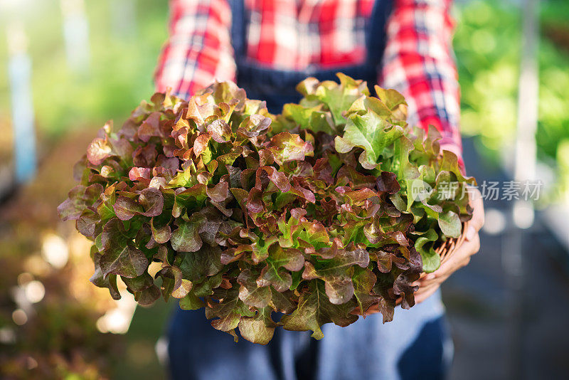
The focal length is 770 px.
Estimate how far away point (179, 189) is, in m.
0.960
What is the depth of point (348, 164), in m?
1.039
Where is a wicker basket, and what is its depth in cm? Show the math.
Position in the image: (444, 257)
Opposite edges: (360, 314), (468, 225)
Apparent size = √((468 − 360)² + (314 − 225)²) = 140 px
Real size ≈ 19.0 cm
Distance = focal length × real size / apparent size = 770 × 19.0 / 140 = 104.5 cm
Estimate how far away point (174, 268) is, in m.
0.962
